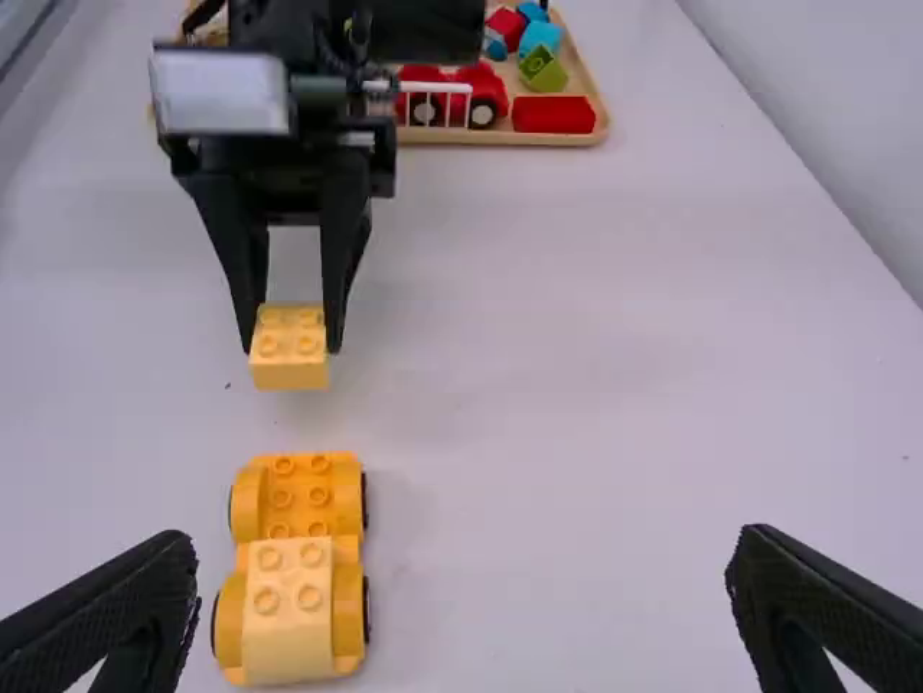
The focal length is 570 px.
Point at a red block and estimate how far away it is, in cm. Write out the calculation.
Position in the image: (555, 117)
Edge pixels: (512, 115), (596, 115)
Apparent size = 596 - 512 = 84 px
Real size ≈ 7.0 cm
Depth = focal length * real size / apparent size = 570 * 7.0 / 84 = 47.5 cm
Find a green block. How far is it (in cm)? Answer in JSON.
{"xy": [544, 70], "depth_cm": 50.9}
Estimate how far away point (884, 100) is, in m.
0.45
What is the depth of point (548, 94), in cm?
52.6
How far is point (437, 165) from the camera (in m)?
0.45
